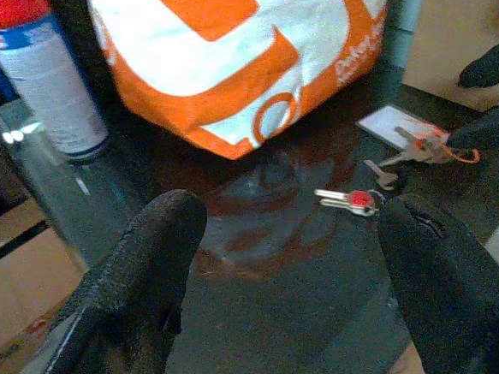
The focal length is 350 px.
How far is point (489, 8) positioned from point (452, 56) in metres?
0.055

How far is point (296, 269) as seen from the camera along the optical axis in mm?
268

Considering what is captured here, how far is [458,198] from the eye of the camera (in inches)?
11.53

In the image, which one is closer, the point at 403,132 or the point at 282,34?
the point at 282,34

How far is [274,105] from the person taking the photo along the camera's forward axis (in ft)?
1.052

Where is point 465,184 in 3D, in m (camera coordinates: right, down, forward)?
(0.193, -0.002, 0.301)

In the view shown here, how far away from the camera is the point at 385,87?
0.414m

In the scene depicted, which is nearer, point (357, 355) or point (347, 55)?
point (357, 355)

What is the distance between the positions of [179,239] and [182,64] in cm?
21.4

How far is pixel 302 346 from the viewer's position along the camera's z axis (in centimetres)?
23.1

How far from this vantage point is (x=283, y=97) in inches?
12.70

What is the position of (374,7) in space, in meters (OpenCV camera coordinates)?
(0.128, -0.183, 0.347)

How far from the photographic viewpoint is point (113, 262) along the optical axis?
64mm

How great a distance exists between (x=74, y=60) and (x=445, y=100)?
1.288 feet

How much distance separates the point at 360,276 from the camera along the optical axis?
0.257 metres

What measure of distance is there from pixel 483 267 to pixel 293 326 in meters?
0.195

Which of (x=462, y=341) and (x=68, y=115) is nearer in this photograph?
(x=462, y=341)
